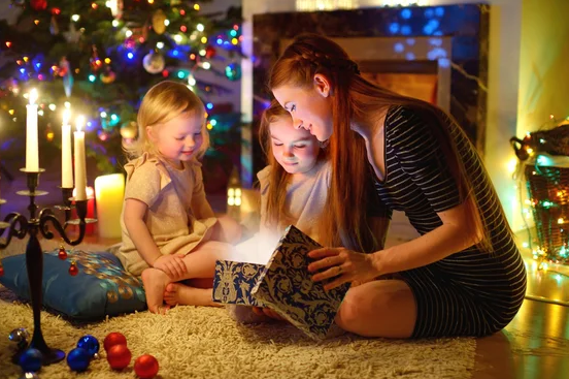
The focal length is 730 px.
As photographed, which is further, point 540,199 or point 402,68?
point 402,68

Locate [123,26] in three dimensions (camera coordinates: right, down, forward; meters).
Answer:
(-0.79, -0.79, 3.54)

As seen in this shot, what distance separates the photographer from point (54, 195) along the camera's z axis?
174 inches

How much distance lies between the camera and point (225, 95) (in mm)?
5552

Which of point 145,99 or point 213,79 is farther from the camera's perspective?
point 213,79

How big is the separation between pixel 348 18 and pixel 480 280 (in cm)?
218

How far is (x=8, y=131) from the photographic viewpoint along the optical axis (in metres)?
3.57

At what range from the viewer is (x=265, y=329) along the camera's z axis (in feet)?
6.26

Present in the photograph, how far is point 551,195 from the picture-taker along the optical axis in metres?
2.91

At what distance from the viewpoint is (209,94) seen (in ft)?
13.0

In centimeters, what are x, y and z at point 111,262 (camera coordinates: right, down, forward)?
(-55, 23, 231)

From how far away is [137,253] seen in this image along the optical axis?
7.47 feet

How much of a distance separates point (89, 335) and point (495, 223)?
1.04 m

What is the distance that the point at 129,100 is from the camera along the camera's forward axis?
3.66m

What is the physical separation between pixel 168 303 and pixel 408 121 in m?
0.92

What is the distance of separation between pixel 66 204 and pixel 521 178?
88.3 inches

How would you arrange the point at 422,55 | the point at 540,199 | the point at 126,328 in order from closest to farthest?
the point at 126,328 < the point at 540,199 < the point at 422,55

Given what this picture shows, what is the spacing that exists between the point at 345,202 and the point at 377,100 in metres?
0.28

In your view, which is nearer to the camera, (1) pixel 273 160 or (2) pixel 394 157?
(2) pixel 394 157

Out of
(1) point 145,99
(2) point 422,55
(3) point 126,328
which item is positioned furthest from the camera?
(2) point 422,55

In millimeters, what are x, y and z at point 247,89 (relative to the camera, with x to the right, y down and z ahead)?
(-201, -549, 3982)

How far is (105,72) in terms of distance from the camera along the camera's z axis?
11.6 ft

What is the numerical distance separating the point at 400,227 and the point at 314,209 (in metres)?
1.66
